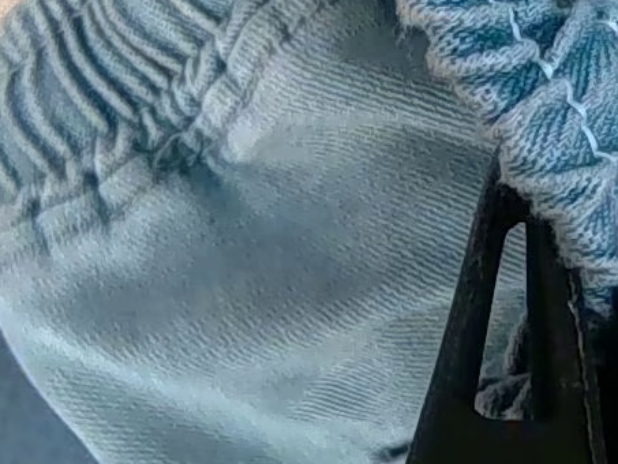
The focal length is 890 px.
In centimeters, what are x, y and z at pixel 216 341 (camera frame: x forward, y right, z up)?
(16.6, -1.6, -1.9)

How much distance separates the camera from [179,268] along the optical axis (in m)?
0.167

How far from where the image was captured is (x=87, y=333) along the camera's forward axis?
0.570ft

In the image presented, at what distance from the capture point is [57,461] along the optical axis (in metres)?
0.290

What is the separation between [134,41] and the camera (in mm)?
158

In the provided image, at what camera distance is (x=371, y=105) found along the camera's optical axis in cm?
14.2

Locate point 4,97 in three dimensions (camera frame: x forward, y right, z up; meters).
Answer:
(0.174, -0.054, 0.025)

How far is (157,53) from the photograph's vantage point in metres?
0.157

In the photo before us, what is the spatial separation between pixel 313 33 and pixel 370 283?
0.139 feet

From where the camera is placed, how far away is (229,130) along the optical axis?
15.8 centimetres

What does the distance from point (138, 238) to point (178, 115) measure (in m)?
0.023

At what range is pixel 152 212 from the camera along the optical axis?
0.545ft

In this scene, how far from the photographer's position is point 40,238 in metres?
0.174

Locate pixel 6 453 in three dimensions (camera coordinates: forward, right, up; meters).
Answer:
(0.295, -0.088, -0.066)

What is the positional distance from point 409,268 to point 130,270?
0.052 meters
